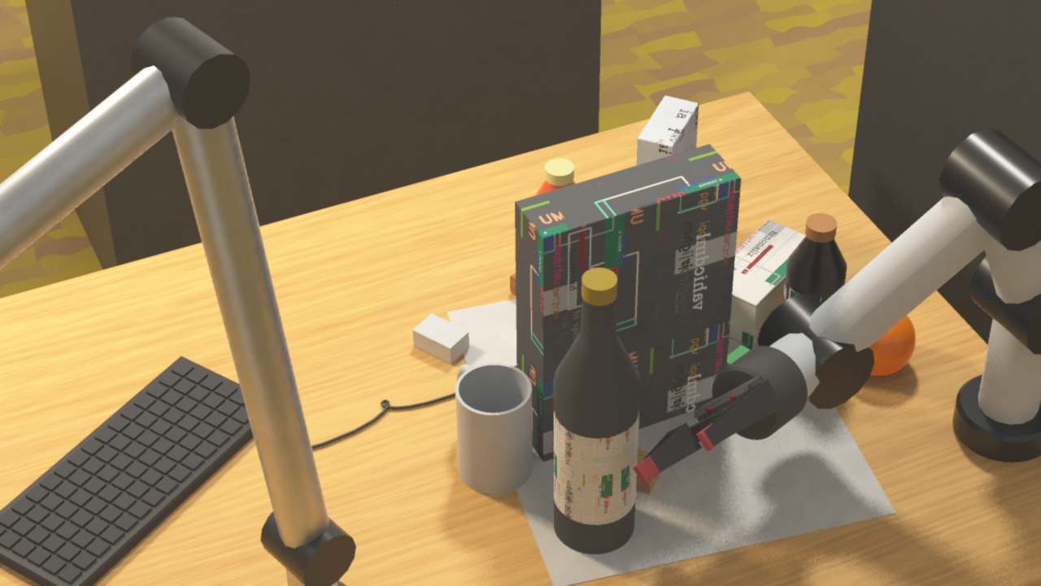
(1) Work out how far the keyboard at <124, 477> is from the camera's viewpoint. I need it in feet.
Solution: 6.4 feet
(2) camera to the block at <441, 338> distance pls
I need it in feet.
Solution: 6.9 feet
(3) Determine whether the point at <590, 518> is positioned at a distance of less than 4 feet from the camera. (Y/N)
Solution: N
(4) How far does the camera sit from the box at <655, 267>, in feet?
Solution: 6.2 feet
